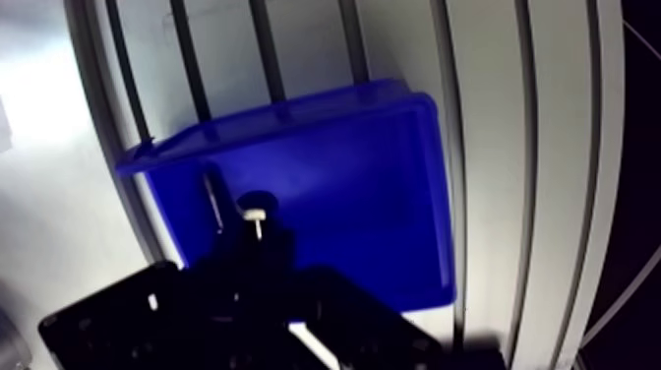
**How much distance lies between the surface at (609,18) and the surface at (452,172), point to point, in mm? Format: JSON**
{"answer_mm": 148}

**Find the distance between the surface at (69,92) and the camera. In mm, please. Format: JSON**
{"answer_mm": 211}

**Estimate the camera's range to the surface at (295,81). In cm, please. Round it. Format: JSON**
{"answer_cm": 21}

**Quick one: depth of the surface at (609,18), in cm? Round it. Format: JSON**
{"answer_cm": 16}

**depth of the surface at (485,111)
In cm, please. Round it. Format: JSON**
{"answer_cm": 20}

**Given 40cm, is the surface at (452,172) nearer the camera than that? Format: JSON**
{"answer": true}

